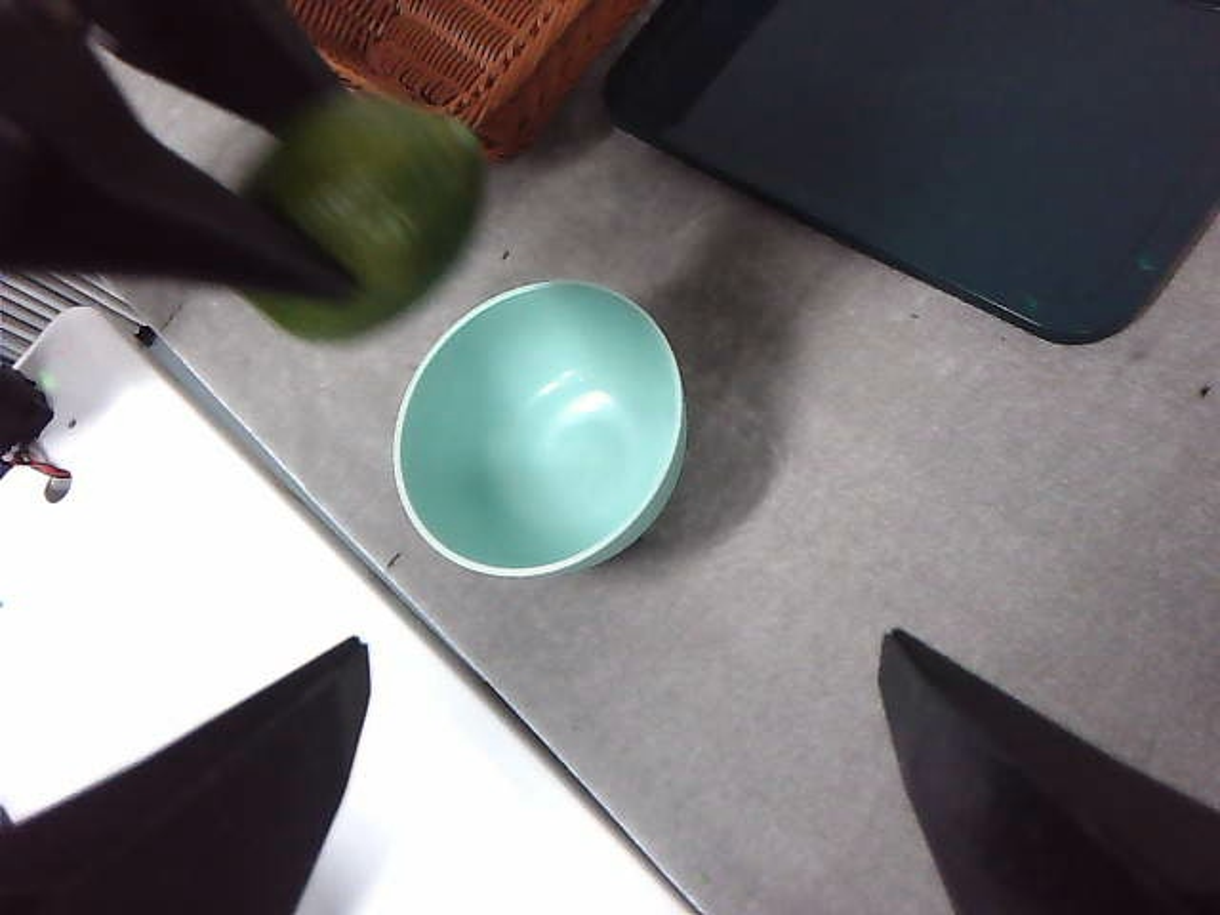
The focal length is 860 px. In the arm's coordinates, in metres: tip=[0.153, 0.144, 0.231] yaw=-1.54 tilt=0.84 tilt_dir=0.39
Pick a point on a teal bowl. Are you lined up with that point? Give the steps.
Teal bowl: at (540, 439)
Spot straight below the gripper: (841, 758)
Offset right in the picture ≈ -0.118 m
Offset up in the picture ≈ 0.135 m
Picture right, in the arm's axes = (cos(yaw), sin(yaw)) = (cos(-1.54), sin(-1.54)) = (0.031, -1.000)
Picture up, in the arm's axes = (-sin(yaw), cos(yaw)) = (1.000, 0.031)
Move = offset right × picture right + offset up × picture up = -0.118 × (0.031, -1.000) + 0.135 × (1.000, 0.031) = (0.131, 0.122) m
New position = tip + move = (0.153, 0.144) + (0.131, 0.122) = (0.284, 0.266) m
Length of the move = √(0.131² + 0.122²) = 0.179 m
Lined up (within 0.02 m)? 0.179 ≥ 0.02, so no
